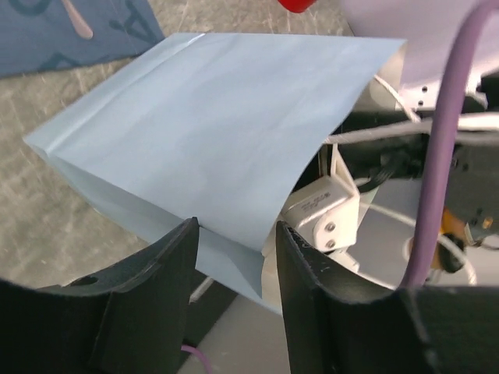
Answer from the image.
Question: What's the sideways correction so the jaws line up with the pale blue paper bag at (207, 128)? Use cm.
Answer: 2.4 cm to the left.

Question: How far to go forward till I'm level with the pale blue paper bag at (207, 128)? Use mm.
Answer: 83 mm along the approach axis.

